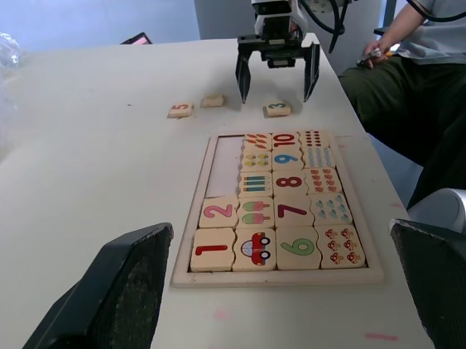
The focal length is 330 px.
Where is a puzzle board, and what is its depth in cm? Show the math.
Location: (276, 217)
Edges: (189, 210), (359, 206)
Span in pixels = √((359 − 189)² + (210 − 206)²) = 170 px
Actual span ≈ 13.1 cm
Depth = focal length × actual span / span in pixels = 330 × 13.1 / 170 = 25.4 cm
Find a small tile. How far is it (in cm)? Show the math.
Location: (254, 248)
Edges: (234, 249), (275, 249)
Span in pixels = 275 − 234 = 41 px
Actual span ≈ 2.7 cm
Depth = focal length × actual span / span in pixels = 330 × 2.7 / 41 = 21.7 cm
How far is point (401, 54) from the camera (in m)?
1.03
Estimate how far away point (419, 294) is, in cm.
8.7
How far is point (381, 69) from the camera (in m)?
1.02
